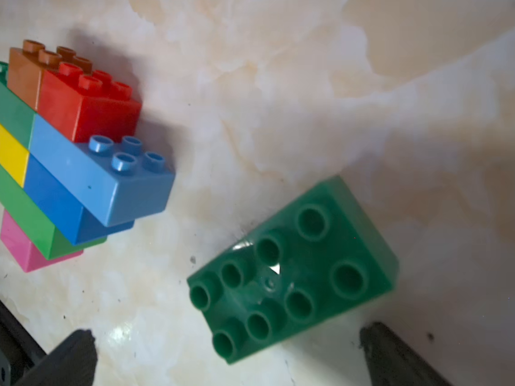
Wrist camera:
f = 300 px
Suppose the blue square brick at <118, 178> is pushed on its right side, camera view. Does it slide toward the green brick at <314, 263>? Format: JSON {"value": "no"}
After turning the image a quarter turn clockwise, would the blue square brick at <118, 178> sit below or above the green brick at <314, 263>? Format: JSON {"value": "above"}
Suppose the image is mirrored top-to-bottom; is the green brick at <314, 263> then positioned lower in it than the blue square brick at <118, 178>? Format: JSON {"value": "no"}
